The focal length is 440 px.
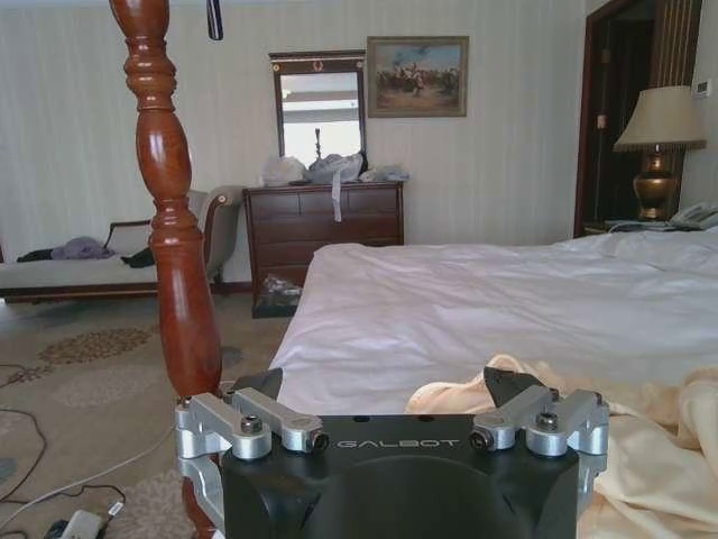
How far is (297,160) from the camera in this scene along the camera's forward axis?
346.1cm

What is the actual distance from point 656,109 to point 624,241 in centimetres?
127.3

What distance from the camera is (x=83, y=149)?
140.43 inches

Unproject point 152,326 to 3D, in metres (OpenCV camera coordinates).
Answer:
(-1.411, 0.340, 2.966)

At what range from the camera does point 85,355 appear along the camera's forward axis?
8.223ft

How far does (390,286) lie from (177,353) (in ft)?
1.939

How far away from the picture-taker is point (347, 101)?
3.544 meters

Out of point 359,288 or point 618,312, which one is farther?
point 359,288

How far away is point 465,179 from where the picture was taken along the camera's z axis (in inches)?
148.11

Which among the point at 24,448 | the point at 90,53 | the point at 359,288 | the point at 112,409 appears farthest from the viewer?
the point at 90,53

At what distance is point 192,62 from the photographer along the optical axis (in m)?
3.468

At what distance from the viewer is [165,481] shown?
1392 mm

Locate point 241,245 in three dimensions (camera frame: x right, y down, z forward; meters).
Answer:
(-1.027, -0.262, 3.797)

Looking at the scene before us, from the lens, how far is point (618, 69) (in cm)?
346.5

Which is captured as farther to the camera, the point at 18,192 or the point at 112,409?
the point at 18,192

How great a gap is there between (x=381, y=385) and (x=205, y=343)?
1.126ft

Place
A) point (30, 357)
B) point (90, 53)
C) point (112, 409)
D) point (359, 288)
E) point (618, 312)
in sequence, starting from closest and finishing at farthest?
point (618, 312), point (359, 288), point (112, 409), point (30, 357), point (90, 53)

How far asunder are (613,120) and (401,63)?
1.766 meters

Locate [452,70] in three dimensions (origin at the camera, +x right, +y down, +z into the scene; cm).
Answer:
(74.1, -166.6, 356.1)

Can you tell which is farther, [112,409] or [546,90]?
[546,90]

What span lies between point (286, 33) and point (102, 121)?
5.386ft

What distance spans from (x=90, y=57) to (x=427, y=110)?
106.36 inches

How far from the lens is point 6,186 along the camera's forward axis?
141.73 inches
